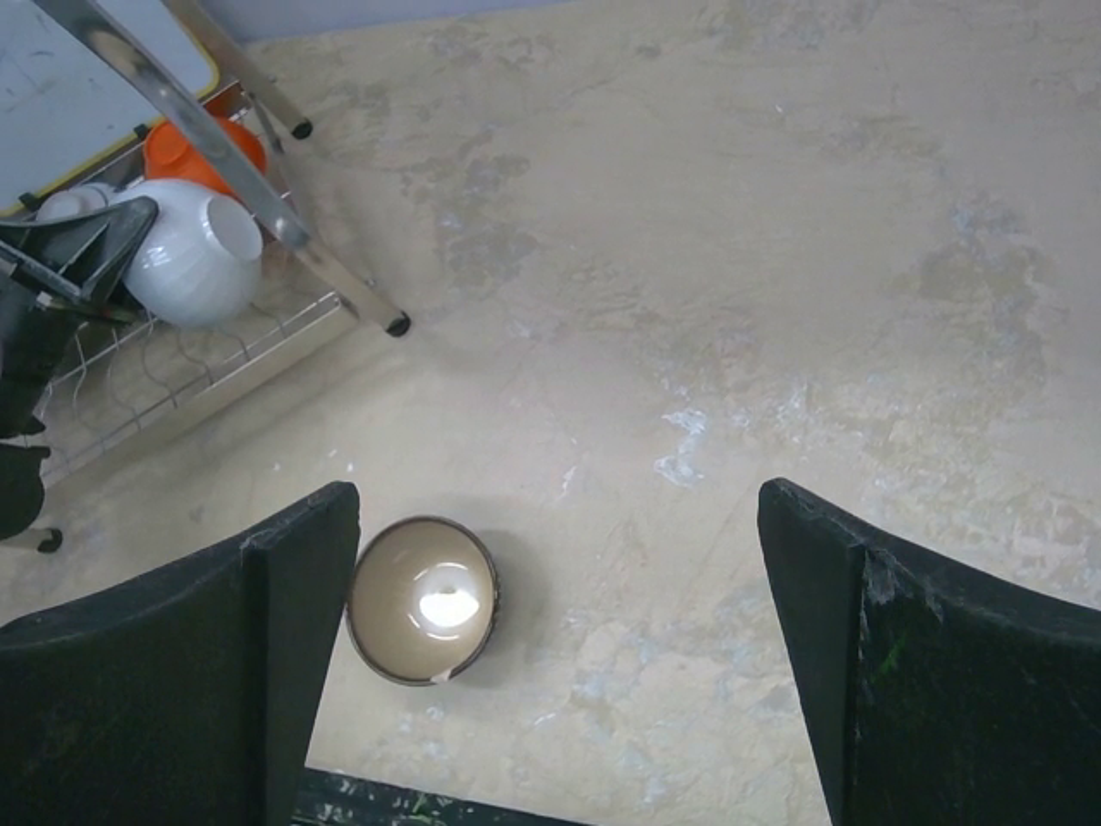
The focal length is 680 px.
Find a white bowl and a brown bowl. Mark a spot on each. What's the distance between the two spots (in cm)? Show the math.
White bowl: pixel (193, 274), depth ~ 48.3 cm
Brown bowl: pixel (422, 594), depth ~ 51.6 cm
Gap in the image plane ~ 28.6 cm
Depth gap = 51.6 - 48.3 = 3.3 cm
Distance = sqrt(gap in the image plane**2 + depth gap**2) = sqrt(28.6**2 + 3.3**2) = 28.8 cm
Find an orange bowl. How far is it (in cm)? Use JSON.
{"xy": [169, 155], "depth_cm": 56.9}
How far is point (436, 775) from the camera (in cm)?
48.0
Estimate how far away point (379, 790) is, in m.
0.490
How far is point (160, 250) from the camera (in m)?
0.465
